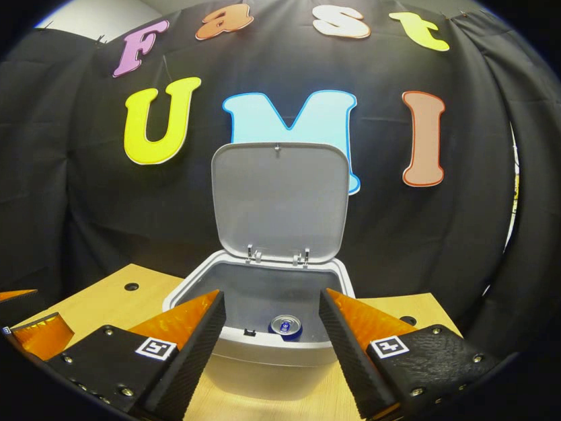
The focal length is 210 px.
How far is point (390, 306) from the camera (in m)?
0.52
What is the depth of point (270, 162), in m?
0.28
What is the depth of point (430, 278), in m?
0.53
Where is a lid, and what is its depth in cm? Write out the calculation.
Location: (280, 179)
Edges: (213, 199), (346, 203)
Span in the image = sqrt((346 - 213)^2 + (203 - 199)^2) = 133 px
Physical span: about 19.2 cm
Distance from the camera = focal length * physical span / span in the image = 210 * 19.2 / 133 = 30.3 cm
